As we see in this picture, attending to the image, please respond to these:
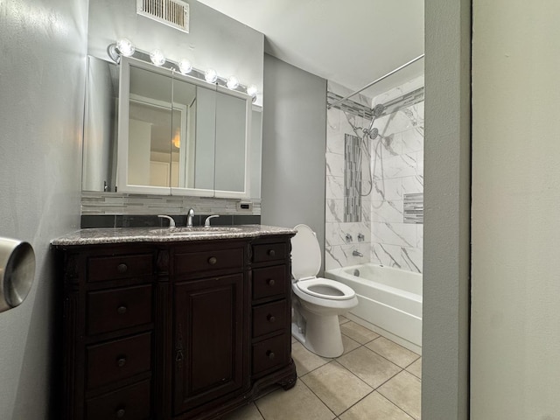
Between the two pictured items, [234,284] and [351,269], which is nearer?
[234,284]

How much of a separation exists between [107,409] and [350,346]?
1.59 meters

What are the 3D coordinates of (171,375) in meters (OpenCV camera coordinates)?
(-0.48, 0.73, 0.98)

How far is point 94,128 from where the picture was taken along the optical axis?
1.29 metres

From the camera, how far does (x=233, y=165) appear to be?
1.74m

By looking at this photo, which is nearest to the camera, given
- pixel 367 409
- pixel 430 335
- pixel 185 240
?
pixel 430 335

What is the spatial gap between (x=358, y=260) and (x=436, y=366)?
224cm

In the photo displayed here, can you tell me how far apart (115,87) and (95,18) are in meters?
0.39

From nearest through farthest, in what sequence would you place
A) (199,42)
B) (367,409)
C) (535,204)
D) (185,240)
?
1. (535,204)
2. (185,240)
3. (367,409)
4. (199,42)

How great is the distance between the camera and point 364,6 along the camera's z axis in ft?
5.17

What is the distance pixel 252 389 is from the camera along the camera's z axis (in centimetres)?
119

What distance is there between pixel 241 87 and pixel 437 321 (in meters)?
1.88

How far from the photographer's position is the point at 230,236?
43.8 inches

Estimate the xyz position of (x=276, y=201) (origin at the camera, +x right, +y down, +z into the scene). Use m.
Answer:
(-0.04, -0.08, 2.05)

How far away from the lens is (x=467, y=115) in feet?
1.75

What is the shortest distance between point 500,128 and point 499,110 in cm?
4

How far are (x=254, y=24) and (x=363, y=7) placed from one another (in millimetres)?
812

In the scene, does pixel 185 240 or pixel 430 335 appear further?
pixel 185 240

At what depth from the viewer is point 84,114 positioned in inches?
49.4

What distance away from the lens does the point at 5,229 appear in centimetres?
50

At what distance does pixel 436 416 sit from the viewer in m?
0.55

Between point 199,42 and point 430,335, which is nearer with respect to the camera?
point 430,335

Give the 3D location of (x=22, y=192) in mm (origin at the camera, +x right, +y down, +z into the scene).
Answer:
(-675, -47, 583)
